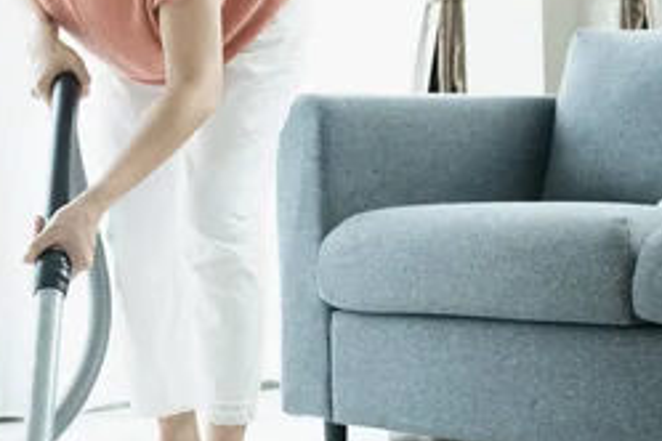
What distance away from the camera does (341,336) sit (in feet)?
9.34

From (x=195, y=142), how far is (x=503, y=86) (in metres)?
2.05

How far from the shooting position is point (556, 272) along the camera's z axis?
243 centimetres

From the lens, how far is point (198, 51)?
2.01 m

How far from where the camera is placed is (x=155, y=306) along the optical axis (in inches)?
97.0

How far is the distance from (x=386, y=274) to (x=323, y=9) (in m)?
1.48

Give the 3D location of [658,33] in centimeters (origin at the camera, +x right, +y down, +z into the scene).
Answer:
(63, -36, 319)

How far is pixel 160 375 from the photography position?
248cm

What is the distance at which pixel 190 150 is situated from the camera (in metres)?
2.31

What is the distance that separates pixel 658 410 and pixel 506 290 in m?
0.30

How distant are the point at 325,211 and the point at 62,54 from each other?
796mm

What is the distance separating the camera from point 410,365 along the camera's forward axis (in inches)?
106

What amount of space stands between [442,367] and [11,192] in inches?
45.2

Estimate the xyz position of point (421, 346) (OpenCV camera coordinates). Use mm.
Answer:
(146, 205, 2687)

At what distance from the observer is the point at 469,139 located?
3123mm

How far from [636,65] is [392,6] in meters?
1.16

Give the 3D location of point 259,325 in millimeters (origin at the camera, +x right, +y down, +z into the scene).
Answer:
(-102, 149, 2325)

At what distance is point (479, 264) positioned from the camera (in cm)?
255
